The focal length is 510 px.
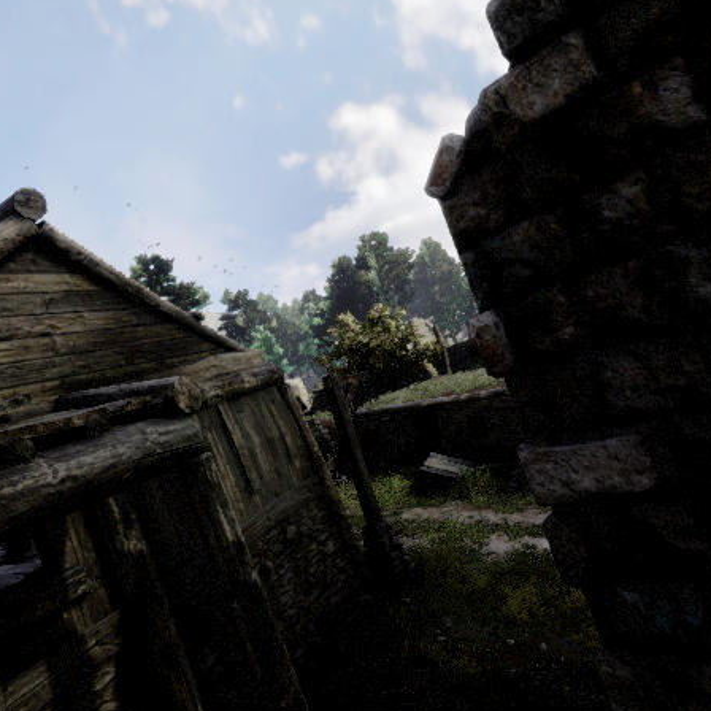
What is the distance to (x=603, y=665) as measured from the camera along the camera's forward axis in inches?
123

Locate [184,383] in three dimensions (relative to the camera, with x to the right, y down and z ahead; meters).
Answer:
(-1.94, 0.31, 5.56)

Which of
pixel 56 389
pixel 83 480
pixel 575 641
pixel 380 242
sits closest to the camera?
pixel 83 480

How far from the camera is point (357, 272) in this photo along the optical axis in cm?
5160

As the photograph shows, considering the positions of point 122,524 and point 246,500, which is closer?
point 122,524

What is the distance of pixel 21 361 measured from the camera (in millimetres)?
6244

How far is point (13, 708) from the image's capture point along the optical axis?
4.96 metres

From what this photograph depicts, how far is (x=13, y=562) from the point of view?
35.5 ft

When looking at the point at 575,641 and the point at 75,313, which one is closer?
the point at 75,313

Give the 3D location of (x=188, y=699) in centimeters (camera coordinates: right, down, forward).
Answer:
(-214, 432, 635)

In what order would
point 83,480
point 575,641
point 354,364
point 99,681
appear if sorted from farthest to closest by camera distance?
point 354,364
point 575,641
point 99,681
point 83,480

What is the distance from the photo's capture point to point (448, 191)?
332 centimetres

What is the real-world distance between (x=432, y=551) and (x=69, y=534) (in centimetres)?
883

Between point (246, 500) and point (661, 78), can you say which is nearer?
point (661, 78)

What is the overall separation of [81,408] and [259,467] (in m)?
3.93

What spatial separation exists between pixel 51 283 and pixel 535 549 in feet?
33.5

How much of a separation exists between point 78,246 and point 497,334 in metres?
6.48

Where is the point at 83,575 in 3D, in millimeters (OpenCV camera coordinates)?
(-3333, 2678, 5944)

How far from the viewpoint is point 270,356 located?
5506 cm

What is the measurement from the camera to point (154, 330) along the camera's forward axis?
8.26m

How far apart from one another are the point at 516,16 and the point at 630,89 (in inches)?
29.4

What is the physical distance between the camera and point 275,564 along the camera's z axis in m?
8.89

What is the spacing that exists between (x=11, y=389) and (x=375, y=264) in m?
46.3
